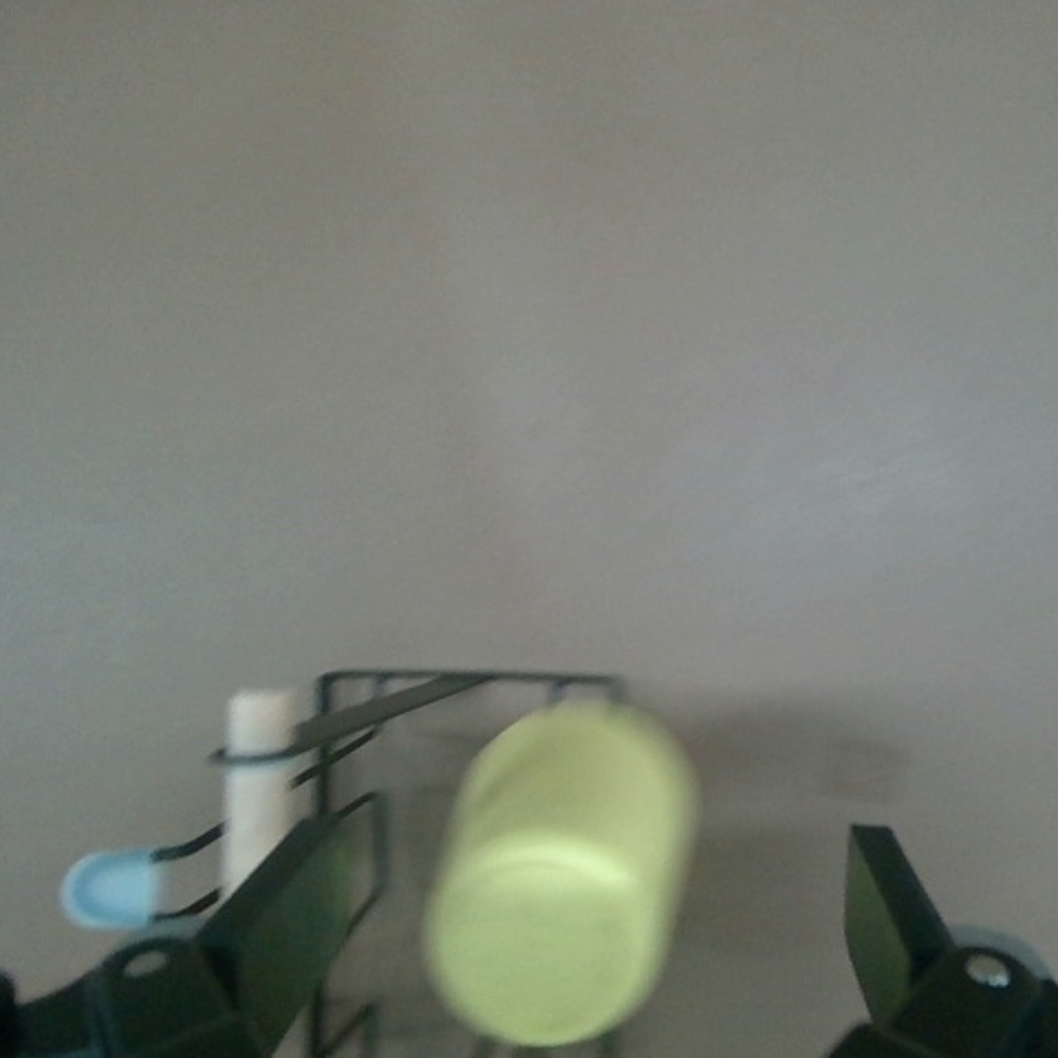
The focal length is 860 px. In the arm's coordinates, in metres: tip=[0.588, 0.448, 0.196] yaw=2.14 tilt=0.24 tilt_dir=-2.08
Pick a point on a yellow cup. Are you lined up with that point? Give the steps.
Yellow cup: pixel (556, 871)
Going straight down, the gripper lands at: (654, 766)
Offset right in the picture ≈ -0.014 m
Offset up in the picture ≈ -0.012 m
Picture right, in the arm's axes = (cos(yaw), sin(yaw)) = (cos(2.14), sin(2.14)) = (-0.539, 0.842)
Picture up, in the arm's axes = (-sin(yaw), cos(yaw)) = (-0.842, -0.539)
Move = offset right × picture right + offset up × picture up = -0.014 × (-0.539, 0.842) + (-0.012) × (-0.842, -0.539) = (0.018, -0.005) m
Target = tip + move = (0.588, 0.448) + (0.018, -0.005) = (0.606, 0.443) m
Distance to move = √(0.018² + (-0.005)²) = 0.019 m
Lined up (within 0.02 m)? 0.019 < 0.02, so yes
